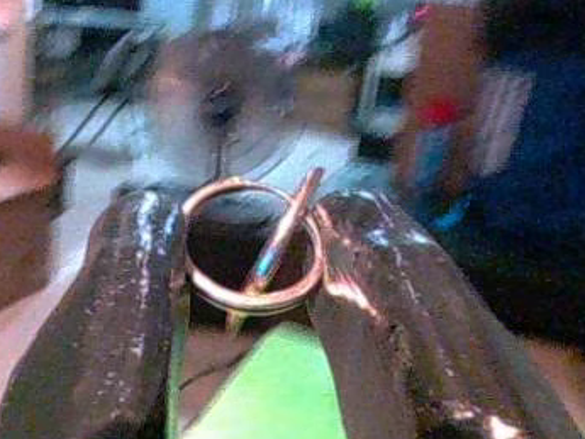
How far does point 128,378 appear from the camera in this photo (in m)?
0.06

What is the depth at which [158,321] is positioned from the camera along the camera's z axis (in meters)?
0.07

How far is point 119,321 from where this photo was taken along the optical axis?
0.07 m

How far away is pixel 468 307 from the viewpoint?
0.245 ft

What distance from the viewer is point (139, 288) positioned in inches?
2.85

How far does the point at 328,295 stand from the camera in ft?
0.28

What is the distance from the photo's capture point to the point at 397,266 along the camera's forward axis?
0.08m

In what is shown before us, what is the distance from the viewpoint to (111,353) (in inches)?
2.49

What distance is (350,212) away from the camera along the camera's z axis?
0.311 ft

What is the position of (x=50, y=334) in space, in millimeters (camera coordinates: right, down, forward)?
(-24, 12, 67)
